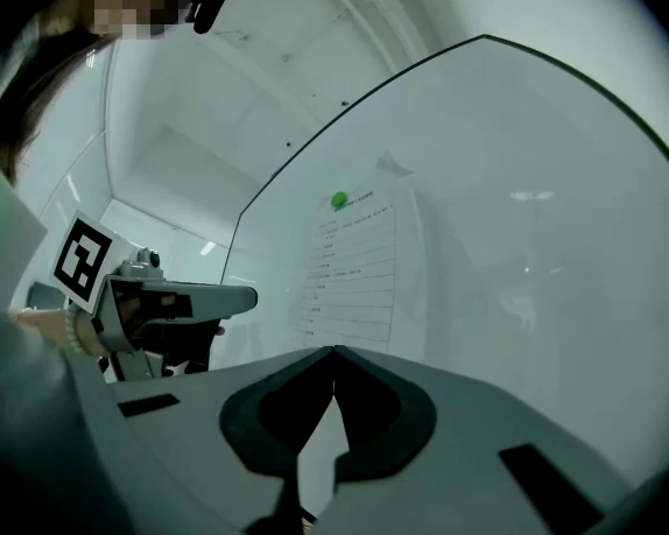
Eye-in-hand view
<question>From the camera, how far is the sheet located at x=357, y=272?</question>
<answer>~0.22 m</answer>
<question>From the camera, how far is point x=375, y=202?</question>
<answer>~0.23 m</answer>
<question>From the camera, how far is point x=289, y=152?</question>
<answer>~2.55 m</answer>
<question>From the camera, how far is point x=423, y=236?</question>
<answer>~0.17 m</answer>
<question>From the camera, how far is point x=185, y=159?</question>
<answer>~2.21 m</answer>
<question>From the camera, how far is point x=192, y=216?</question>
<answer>~2.34 m</answer>
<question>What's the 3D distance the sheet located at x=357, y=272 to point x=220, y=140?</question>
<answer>~3.55 m</answer>
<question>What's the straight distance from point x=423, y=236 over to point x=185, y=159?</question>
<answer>~3.87 m</answer>
